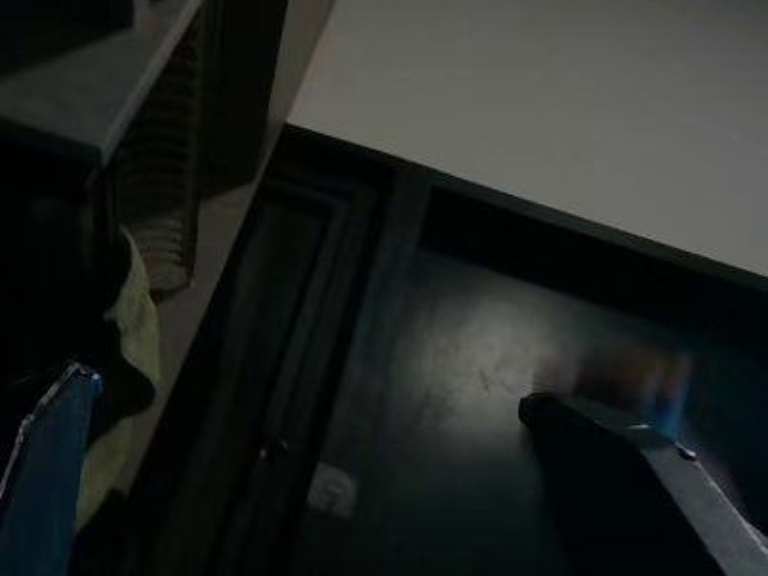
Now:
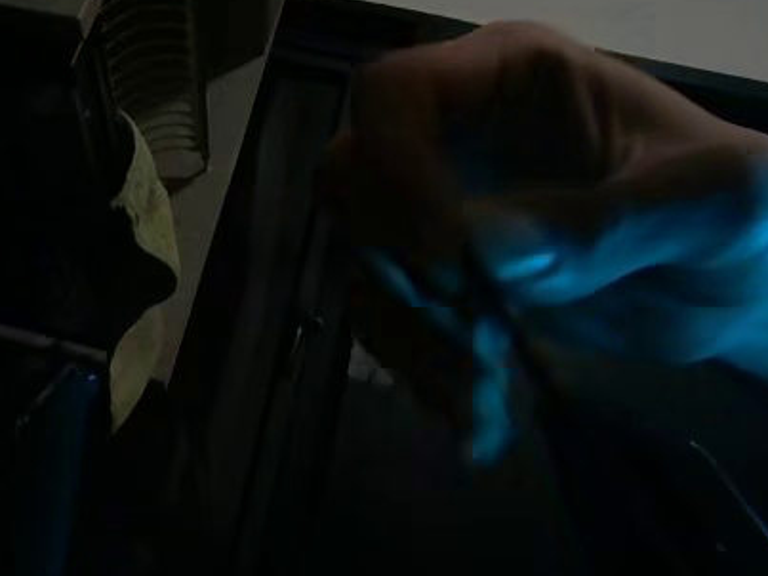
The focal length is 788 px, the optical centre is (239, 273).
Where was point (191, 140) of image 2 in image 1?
[178, 255]
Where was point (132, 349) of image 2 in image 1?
[100, 457]
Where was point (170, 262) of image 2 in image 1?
[151, 376]
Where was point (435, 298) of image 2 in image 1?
moved
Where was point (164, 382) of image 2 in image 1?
[124, 492]
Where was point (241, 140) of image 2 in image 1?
[225, 259]
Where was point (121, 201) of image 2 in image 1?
[113, 314]
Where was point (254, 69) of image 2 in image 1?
[244, 194]
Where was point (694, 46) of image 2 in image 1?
[654, 220]
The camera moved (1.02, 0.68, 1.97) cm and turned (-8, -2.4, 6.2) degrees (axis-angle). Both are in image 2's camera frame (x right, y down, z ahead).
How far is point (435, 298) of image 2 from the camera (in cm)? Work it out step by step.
In image 1: it moved, so can't triangulate
Depth ≈ 16.1 cm
